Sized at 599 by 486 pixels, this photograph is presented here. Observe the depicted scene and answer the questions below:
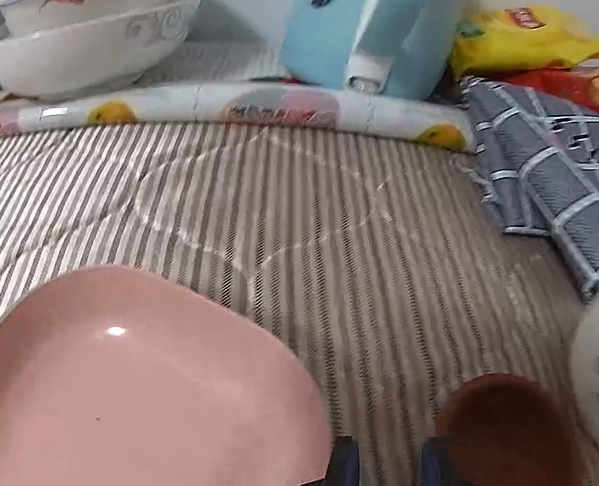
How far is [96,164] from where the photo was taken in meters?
0.258

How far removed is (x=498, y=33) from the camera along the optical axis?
1.135 feet

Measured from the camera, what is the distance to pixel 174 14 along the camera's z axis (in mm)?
276

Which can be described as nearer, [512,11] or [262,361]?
[262,361]

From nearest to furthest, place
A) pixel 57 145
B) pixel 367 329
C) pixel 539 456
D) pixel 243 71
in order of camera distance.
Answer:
pixel 539 456
pixel 367 329
pixel 57 145
pixel 243 71

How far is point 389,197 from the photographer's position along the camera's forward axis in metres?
0.268

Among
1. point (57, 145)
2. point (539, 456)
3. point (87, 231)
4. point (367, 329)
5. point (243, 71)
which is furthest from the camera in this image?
point (243, 71)

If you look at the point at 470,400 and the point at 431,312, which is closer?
the point at 470,400

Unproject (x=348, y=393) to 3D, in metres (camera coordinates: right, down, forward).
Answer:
(0.020, 0.064, 0.171)

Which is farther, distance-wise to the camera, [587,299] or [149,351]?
[587,299]

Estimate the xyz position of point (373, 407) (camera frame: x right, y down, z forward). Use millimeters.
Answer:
(31, 70, 168)

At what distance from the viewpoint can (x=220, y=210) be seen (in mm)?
239

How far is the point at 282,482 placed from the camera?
0.129m

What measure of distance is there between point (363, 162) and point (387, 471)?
0.206 m

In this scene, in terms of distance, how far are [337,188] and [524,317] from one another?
13.9cm

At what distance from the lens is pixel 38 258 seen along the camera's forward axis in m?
0.203

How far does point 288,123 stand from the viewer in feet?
0.972

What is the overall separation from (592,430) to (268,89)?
0.289 meters

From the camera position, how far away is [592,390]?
0.479ft

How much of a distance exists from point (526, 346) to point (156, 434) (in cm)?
19.1

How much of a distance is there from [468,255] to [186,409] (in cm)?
18.2

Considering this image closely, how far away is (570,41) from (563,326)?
303mm

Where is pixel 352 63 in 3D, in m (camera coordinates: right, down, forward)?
(0.034, -0.142, 0.306)
